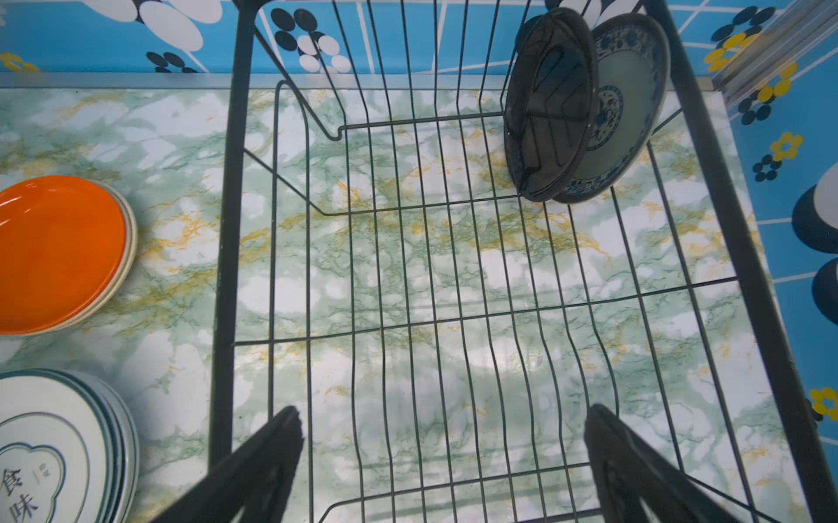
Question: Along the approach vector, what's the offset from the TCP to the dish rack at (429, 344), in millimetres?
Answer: 171 millimetres.

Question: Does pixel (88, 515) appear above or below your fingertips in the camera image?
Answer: In the camera image, pixel (88, 515) is below the fingertips.

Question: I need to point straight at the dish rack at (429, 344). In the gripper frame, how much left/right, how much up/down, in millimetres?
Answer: In the gripper's frame, pointing the fingers straight at the dish rack at (429, 344) calls for a shift of 8 millimetres to the left and 124 millimetres down.

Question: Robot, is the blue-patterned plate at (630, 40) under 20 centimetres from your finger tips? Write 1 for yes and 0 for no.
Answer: 0

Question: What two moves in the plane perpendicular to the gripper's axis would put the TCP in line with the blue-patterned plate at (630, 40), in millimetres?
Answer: Shift 159 millimetres to the right and 130 millimetres up.

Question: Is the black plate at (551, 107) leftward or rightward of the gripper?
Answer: My answer: right.

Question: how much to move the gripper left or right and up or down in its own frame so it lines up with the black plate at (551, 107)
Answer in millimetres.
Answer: The sideways and vertical offset from the gripper's axis to the black plate at (551, 107) is 107 millimetres to the right and 82 millimetres up.

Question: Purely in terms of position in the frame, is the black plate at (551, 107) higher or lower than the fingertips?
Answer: The black plate at (551, 107) is higher in the frame.

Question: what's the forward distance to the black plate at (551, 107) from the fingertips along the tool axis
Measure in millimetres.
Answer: 246 millimetres or so.

